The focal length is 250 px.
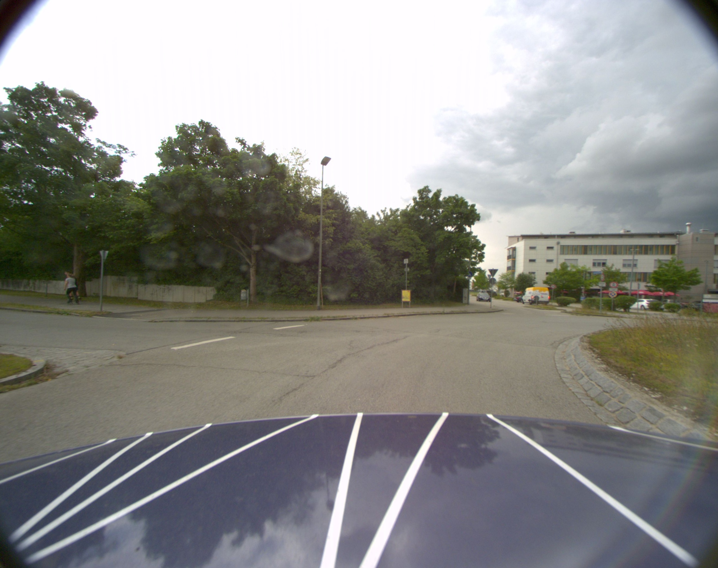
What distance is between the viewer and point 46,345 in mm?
6287

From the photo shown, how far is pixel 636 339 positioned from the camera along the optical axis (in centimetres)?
646

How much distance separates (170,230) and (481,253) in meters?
26.2

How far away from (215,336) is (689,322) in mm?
14501

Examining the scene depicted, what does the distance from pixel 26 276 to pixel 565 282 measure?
71407 millimetres

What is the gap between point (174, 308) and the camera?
14.4 metres

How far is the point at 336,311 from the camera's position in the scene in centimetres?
1470

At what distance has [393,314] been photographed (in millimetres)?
14260

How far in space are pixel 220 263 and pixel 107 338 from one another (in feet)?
31.9

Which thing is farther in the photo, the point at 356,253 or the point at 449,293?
the point at 449,293

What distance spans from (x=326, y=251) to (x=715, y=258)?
79166mm

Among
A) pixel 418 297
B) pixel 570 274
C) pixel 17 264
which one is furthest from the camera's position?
pixel 570 274

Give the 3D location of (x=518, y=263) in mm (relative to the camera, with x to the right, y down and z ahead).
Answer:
(37406, -5590, 59791)

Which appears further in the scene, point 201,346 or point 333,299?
point 333,299

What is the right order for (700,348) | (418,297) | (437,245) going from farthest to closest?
(418,297), (437,245), (700,348)

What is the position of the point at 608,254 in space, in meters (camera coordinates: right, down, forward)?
(52.52, -6.81, 53.24)

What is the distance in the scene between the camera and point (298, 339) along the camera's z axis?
7580 millimetres

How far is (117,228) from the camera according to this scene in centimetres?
1413

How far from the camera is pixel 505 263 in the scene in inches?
2693

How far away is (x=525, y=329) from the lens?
1016 cm

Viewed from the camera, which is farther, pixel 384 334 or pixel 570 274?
pixel 570 274

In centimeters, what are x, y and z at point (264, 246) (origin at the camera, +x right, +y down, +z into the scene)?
(-711, -297, 1867)

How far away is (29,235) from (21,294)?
5343mm
